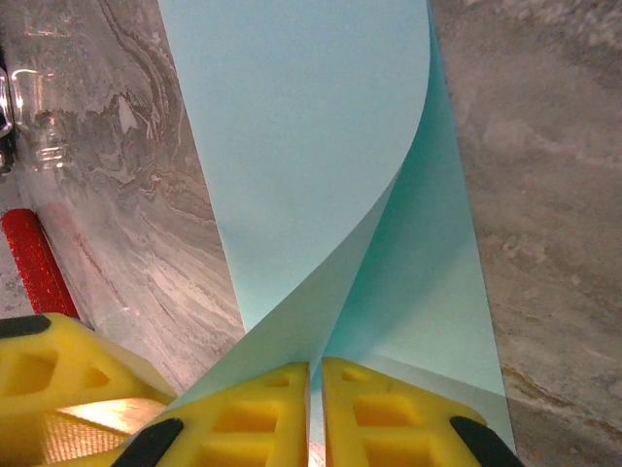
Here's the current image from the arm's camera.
Input: Please tell me whether the spot at (182, 390) or the paper at (311, 146) is farther from the camera.
Output: spot at (182, 390)
Input: What's the spatial distance between the paper at (311, 146) and the spot at (22, 24), in millimetres?
Output: 320
Input: Can you tell me which is farther away, the spot at (422, 109) or the spot at (166, 194)?
Output: spot at (166, 194)
Input: How far does the camera sit from the spot at (22, 24), in millimetres?
Output: 289
Input: What's the camera's distance to the spot at (472, 155), in millimetres?
Output: 73
Input: what depth is the spot at (125, 394) at
[millimetres]
Output: 83
